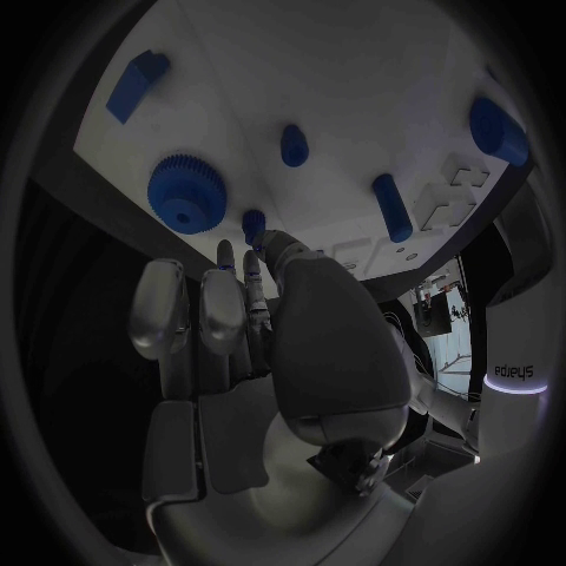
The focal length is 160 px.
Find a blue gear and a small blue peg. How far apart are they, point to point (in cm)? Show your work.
Blue gear: pixel (188, 190), depth ≈ 8.9 cm
Small blue peg: pixel (254, 223), depth ≈ 13.1 cm
Difference in the image plane ≈ 4.0 cm
Depth difference = 13.1 - 8.9 = 4.2 cm
Distance = √(difference in the image plane² + depth difference²) = √(4.0² + 4.2²) = 5.8 cm
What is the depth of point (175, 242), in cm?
16.2
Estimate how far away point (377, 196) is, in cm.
9.1
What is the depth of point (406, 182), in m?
0.088
